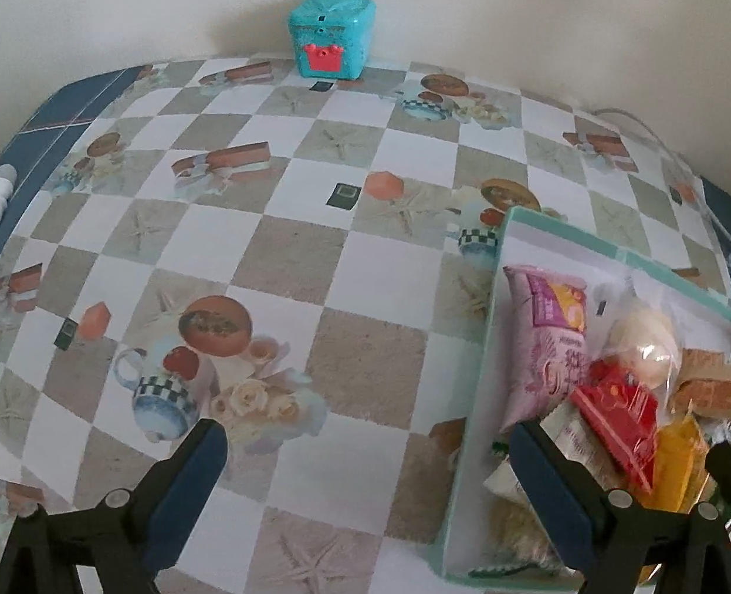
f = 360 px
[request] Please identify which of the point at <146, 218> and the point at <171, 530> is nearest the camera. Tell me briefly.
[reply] It looks like the point at <171, 530> is nearer.
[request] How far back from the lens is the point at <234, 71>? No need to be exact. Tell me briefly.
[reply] It's 36 cm away.
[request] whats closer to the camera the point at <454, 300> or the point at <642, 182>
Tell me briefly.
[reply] I'd say the point at <454, 300>.
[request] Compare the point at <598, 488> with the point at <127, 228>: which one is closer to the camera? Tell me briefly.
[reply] The point at <598, 488> is closest.
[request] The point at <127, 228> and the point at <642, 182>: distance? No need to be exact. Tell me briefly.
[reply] Estimated: 51 cm.
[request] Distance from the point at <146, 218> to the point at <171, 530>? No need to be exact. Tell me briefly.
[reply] Around 26 cm, point to point.
